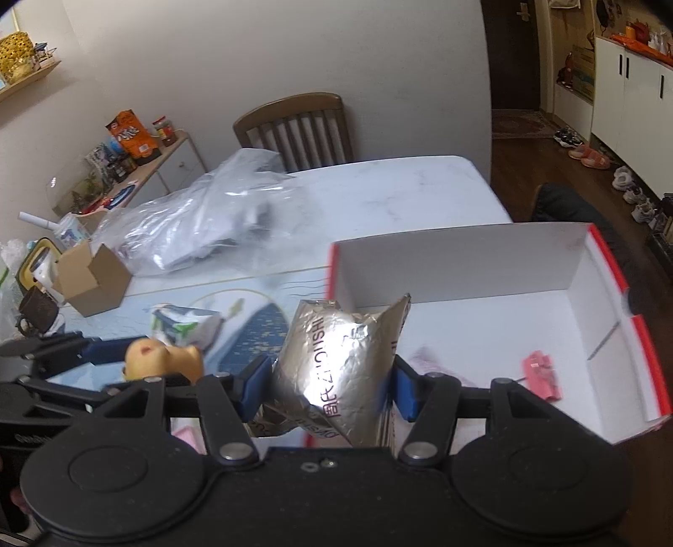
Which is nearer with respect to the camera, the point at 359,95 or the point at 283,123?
the point at 359,95

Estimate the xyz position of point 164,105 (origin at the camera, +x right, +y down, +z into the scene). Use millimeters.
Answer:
(-731, -800, 1062)

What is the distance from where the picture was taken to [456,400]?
0.252 ft

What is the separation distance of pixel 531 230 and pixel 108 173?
1386mm

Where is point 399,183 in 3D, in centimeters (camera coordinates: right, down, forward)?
(12.4, -18.8, 53.3)

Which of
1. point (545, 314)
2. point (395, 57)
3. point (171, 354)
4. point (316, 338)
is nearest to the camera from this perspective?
point (316, 338)

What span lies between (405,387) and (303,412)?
0.126 feet

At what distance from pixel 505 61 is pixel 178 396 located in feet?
10.152

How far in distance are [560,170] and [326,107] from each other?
1688 mm

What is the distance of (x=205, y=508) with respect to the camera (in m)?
0.040

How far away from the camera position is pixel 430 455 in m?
0.054

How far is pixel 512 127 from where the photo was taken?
6.655ft

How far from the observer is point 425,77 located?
95.3 centimetres

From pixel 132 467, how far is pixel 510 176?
212.7 cm

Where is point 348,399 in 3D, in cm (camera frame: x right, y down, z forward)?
(0.6, 3.9, 10.5)

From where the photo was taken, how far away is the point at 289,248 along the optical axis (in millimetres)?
491

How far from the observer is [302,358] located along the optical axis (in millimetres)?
118

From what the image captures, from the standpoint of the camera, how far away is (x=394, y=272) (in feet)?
1.071

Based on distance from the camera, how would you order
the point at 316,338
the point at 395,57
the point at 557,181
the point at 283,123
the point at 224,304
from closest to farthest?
the point at 316,338, the point at 224,304, the point at 395,57, the point at 283,123, the point at 557,181

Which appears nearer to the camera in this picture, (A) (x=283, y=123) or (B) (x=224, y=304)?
(B) (x=224, y=304)

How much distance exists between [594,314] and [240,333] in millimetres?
431

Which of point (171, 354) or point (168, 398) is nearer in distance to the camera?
point (168, 398)

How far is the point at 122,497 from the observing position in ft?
0.119
